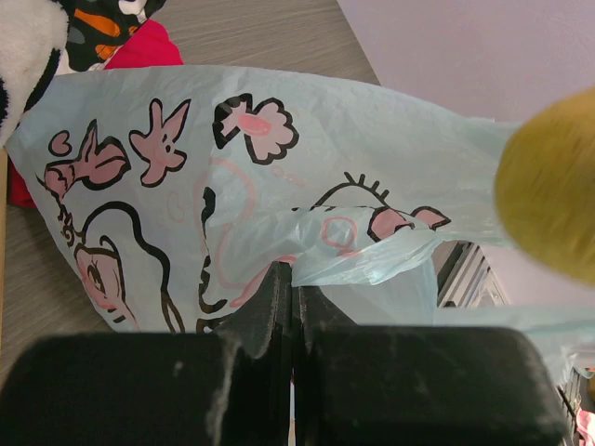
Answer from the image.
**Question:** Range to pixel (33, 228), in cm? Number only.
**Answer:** 32.2

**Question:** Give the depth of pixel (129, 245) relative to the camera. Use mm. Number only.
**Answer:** 203

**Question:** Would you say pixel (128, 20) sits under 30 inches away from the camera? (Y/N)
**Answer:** Y

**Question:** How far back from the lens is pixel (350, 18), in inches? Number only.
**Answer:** 29.3

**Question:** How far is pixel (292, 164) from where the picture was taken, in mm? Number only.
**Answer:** 162

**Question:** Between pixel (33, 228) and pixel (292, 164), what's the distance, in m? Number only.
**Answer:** 0.285

